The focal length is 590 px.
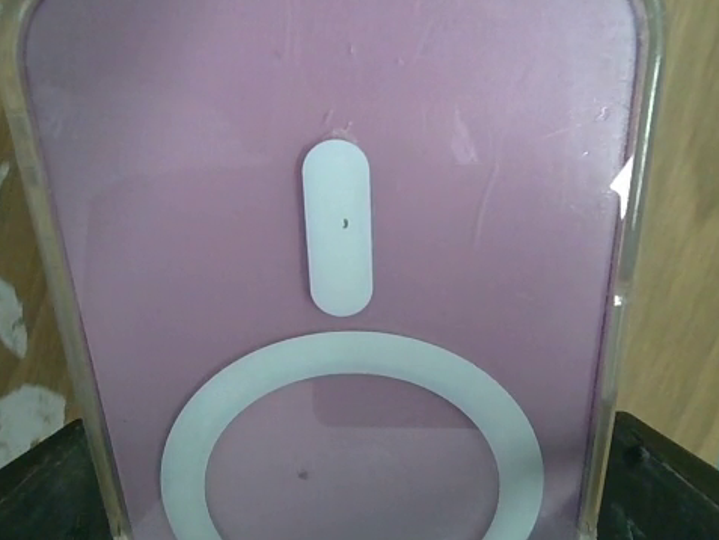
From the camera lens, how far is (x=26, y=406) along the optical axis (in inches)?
5.45

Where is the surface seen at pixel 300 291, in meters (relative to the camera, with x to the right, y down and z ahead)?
(-0.007, 0.003, 0.074)

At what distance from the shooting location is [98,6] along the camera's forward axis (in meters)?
0.061

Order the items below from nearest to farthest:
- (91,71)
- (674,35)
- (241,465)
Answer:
(91,71) → (241,465) → (674,35)

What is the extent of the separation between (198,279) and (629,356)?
13.6 centimetres

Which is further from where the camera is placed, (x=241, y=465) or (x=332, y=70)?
(x=241, y=465)

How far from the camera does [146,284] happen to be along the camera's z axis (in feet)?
0.241

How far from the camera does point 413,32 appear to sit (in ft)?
0.205

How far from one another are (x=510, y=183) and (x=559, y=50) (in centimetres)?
1.5

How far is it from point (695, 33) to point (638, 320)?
0.079 metres

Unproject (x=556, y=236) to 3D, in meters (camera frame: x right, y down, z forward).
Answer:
(0.024, -0.004, 0.072)

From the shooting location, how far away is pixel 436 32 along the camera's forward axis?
6.3 cm

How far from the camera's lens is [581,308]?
76mm

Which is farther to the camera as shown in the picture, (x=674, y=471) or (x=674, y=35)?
(x=674, y=35)

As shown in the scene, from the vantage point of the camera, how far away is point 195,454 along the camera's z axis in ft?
0.273

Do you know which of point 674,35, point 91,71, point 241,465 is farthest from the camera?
point 674,35

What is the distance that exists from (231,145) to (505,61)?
0.105ft

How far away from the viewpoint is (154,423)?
0.267ft

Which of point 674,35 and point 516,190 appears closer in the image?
point 516,190

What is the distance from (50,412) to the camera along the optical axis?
14.0 centimetres

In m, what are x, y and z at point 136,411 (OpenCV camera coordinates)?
(-0.030, 0.019, 0.080)

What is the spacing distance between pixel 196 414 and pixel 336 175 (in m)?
0.038
